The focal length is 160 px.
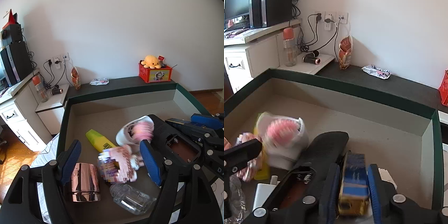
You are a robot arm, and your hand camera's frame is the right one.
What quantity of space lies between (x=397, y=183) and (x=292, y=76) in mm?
221

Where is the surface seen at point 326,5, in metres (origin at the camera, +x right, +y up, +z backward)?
(-0.088, 0.761, -0.975)

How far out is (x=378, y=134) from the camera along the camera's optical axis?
0.226 meters

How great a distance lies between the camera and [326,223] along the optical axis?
60mm

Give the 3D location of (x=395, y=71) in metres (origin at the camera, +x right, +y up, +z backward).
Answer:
(0.416, 0.295, -1.081)

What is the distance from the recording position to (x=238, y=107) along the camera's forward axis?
21.9 cm

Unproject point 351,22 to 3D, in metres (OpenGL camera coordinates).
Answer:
(0.091, 0.620, -0.992)

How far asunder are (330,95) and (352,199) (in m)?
0.184

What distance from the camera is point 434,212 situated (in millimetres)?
60

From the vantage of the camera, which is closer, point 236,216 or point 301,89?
point 236,216

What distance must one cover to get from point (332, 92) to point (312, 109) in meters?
0.046

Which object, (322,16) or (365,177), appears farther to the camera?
(322,16)

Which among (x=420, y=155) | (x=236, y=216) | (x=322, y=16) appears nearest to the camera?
(x=236, y=216)

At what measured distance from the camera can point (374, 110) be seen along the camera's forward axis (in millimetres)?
234

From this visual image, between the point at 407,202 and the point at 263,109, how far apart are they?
0.844ft

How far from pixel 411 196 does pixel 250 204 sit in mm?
182

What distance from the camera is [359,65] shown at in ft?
3.827

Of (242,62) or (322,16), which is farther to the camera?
(322,16)

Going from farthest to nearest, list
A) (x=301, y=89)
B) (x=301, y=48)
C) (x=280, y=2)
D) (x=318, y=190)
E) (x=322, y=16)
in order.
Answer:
1. (x=301, y=48)
2. (x=322, y=16)
3. (x=280, y=2)
4. (x=301, y=89)
5. (x=318, y=190)

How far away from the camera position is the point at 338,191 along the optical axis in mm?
91

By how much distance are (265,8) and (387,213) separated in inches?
43.62

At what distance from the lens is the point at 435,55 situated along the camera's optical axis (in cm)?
88.3

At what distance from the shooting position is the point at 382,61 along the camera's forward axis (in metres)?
1.078
